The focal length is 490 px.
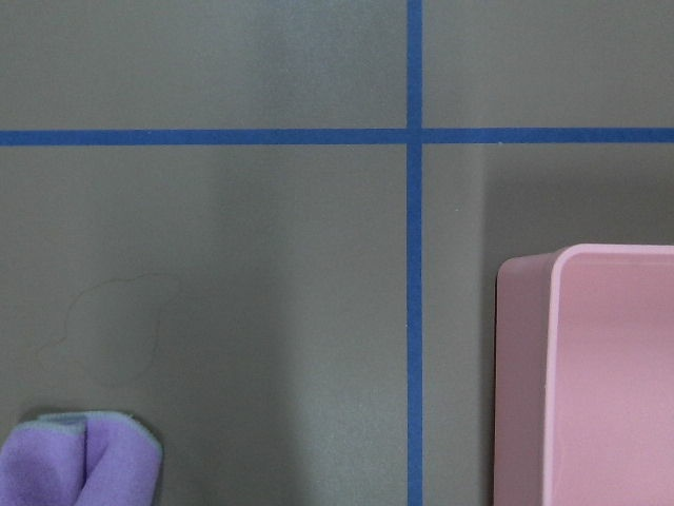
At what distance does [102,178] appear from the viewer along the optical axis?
316 mm

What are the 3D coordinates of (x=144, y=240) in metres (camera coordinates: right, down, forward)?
(-0.126, -0.007, 0.317)

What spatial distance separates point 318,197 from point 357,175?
0.029m

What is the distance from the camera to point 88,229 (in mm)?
317

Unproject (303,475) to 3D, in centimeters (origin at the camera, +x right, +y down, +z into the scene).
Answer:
(-2.3, 14.8, 32.0)

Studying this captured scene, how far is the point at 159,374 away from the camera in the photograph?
0.319m

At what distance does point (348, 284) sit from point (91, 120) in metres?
0.197

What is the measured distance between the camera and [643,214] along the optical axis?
0.318 m

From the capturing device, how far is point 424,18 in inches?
12.38

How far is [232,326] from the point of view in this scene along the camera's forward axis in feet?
1.045

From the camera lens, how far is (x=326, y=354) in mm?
319

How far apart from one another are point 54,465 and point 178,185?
191mm

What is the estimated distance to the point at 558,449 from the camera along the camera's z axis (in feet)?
1.038

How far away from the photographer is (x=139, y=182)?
0.316 metres

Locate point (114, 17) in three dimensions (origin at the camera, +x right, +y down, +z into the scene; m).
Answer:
(-0.145, -0.151, 0.314)

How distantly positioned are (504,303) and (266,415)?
0.168m

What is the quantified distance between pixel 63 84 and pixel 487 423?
353 millimetres

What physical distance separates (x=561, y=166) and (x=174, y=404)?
0.297 metres
